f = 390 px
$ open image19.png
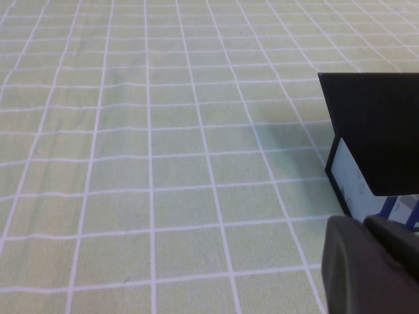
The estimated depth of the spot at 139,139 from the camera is 36.8 cm.
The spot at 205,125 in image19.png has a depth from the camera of 38.9 cm.
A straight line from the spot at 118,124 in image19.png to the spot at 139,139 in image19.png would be 3.2 cm long.
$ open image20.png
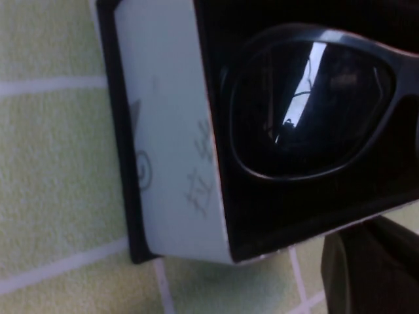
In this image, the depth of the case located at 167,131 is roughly 9.4 cm.
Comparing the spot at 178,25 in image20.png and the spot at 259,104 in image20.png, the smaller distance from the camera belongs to the spot at 178,25 in image20.png.
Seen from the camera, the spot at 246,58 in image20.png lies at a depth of 10.6 cm.
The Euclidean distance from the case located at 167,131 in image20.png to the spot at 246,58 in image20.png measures 3.1 cm.
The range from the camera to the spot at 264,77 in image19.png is 46.5 cm.
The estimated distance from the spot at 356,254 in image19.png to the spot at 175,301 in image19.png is 18.1 cm.
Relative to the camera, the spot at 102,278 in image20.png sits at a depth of 10.8 cm.
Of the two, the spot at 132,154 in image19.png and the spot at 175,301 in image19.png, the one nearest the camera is the spot at 175,301 in image19.png.
